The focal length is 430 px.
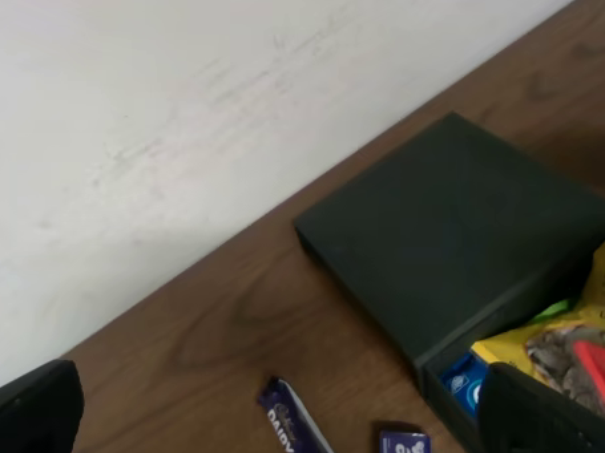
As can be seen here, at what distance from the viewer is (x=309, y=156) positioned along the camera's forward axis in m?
0.568

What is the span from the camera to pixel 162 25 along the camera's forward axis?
385mm

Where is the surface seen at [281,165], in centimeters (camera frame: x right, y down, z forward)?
(-2.8, -7.8, 55.1)

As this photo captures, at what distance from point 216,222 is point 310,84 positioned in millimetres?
204

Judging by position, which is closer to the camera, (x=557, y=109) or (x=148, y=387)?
(x=148, y=387)

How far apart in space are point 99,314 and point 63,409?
48.5cm

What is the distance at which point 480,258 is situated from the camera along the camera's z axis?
1.146ft

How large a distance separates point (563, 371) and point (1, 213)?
487mm

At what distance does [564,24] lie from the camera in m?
0.608

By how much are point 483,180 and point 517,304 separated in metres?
0.116

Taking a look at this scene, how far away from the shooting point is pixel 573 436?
0.068 meters

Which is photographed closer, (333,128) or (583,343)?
(583,343)

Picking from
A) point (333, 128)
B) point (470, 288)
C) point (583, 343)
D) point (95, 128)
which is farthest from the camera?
point (333, 128)

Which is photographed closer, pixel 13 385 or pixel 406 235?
pixel 13 385

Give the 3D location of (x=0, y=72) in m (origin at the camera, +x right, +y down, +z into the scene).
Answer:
(-0.244, -0.125, 0.333)

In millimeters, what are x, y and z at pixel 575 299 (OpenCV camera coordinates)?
(223, 60, 366)

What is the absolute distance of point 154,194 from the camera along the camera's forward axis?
474mm

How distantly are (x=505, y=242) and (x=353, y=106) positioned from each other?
0.286m

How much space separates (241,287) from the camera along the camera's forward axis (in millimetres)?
486

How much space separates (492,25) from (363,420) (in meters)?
0.553

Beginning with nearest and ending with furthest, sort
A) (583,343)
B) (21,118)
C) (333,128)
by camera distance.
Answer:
(583,343) < (21,118) < (333,128)

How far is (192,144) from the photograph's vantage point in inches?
18.34

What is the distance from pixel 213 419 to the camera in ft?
1.329
